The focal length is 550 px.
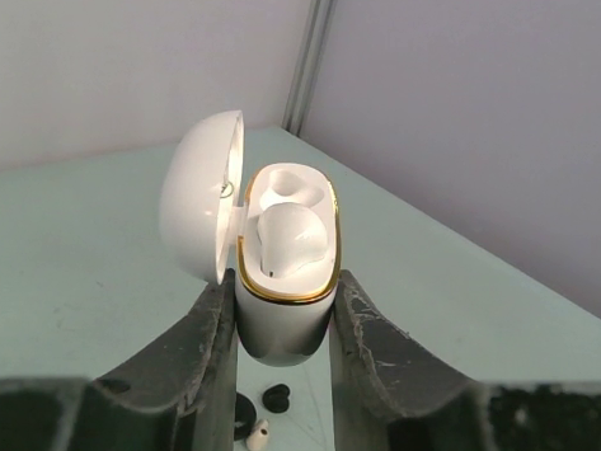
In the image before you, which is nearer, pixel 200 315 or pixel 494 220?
pixel 200 315

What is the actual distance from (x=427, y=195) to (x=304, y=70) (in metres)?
0.30

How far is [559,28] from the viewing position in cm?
67.2

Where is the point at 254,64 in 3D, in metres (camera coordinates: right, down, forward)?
(-0.072, -0.255, 0.857)

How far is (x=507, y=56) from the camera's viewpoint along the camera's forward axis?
2.369ft

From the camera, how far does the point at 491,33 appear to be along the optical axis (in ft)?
2.39

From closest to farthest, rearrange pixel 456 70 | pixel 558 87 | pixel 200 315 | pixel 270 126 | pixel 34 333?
pixel 200 315 → pixel 34 333 → pixel 558 87 → pixel 456 70 → pixel 270 126

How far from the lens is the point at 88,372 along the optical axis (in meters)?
0.43

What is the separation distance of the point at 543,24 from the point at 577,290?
35.2 centimetres

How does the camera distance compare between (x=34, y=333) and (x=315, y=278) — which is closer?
(x=315, y=278)

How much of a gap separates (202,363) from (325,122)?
0.89 m

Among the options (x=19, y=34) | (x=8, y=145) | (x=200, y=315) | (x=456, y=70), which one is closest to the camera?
(x=200, y=315)

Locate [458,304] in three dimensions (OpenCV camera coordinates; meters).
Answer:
(0.181, 0.091, 0.631)

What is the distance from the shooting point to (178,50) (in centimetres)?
74.1

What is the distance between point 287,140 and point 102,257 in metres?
0.45

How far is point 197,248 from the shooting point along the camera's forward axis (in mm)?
108

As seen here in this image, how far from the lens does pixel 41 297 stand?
19.14 inches

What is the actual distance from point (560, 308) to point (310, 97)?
53.0 centimetres

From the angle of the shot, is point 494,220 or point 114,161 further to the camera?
point 494,220

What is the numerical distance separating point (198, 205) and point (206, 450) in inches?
1.92

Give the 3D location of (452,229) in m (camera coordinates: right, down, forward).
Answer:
(0.233, 0.006, 0.835)

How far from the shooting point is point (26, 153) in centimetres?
65.8

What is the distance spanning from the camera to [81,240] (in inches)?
22.41
